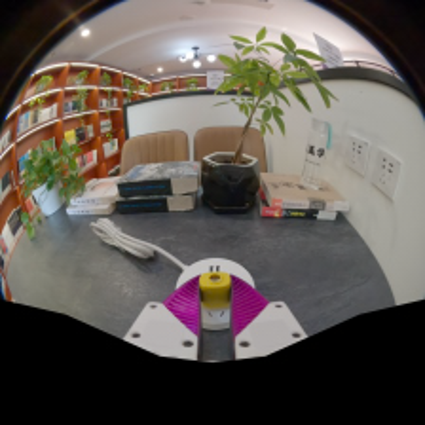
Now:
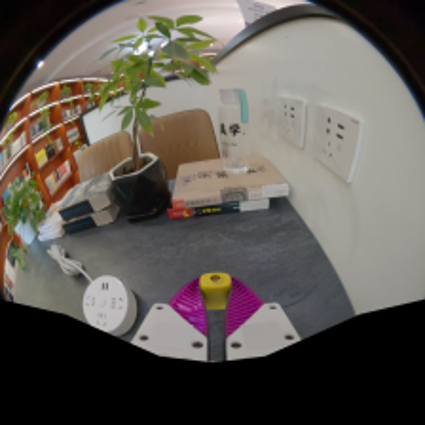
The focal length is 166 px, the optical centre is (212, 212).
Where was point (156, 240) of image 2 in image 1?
[252, 231]
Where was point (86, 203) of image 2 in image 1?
[166, 183]
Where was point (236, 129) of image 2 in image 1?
[322, 153]
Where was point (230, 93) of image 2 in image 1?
[320, 124]
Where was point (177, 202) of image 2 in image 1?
[275, 200]
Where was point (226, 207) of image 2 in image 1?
[308, 213]
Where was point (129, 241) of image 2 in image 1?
[221, 230]
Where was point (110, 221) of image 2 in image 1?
[190, 208]
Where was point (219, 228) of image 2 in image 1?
[305, 229]
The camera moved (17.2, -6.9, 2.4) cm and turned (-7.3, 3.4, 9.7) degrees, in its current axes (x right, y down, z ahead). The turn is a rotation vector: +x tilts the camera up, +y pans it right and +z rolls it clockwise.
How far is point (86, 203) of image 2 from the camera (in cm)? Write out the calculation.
In image 1: (166, 183)
Lens distortion: too large to triangulate
Depth by eye ≈ 31.9 cm
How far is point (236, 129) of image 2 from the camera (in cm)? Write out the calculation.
In image 1: (322, 153)
Lens distortion: too large to triangulate
Depth by eye ≈ 28.9 cm
